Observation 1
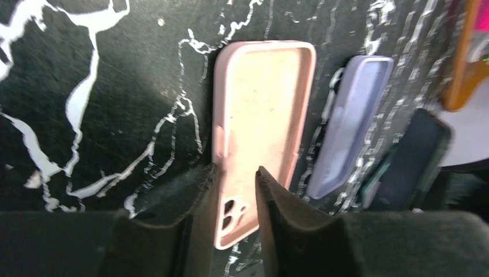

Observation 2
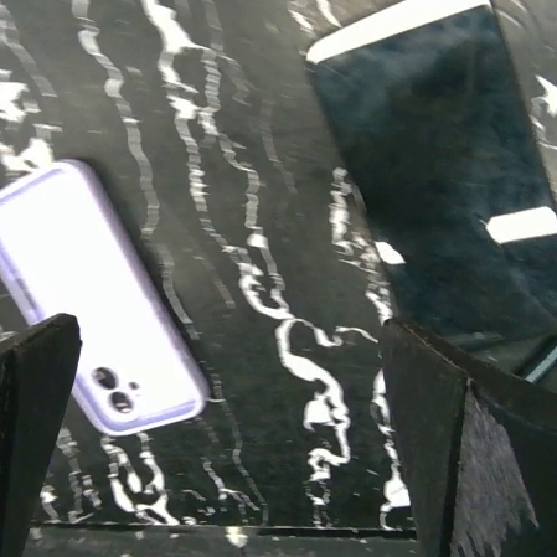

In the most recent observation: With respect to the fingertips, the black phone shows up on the right side of the frame.
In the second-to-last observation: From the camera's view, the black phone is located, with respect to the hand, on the right.
